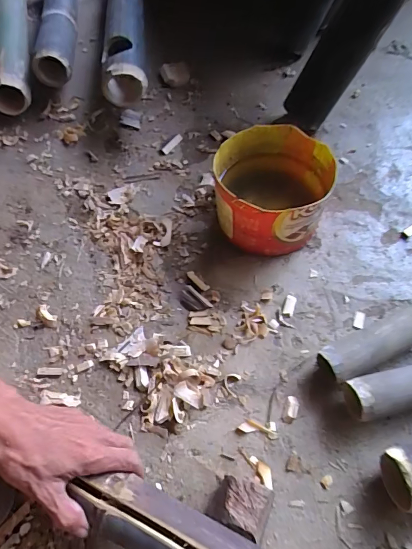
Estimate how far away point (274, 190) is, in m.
0.481
